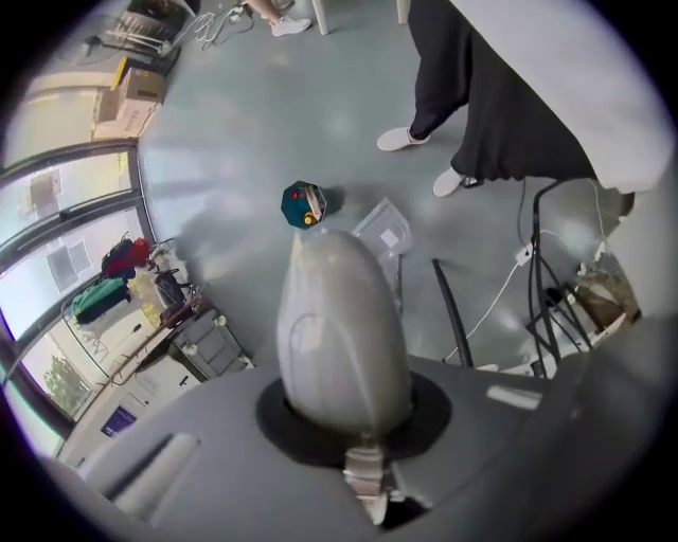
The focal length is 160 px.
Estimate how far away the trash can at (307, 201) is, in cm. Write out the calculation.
True span ≈ 21.7 cm
Edges: (283, 214), (323, 194)
Span in the image = sqrt((323 - 283)^2 + (214 - 194)^2) = 45 px
Depth = focal length * true span / span in the image = 160 * 21.7 / 45 = 77.2 cm
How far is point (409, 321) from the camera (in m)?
1.221
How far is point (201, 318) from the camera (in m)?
1.499
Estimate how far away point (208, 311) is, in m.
1.607
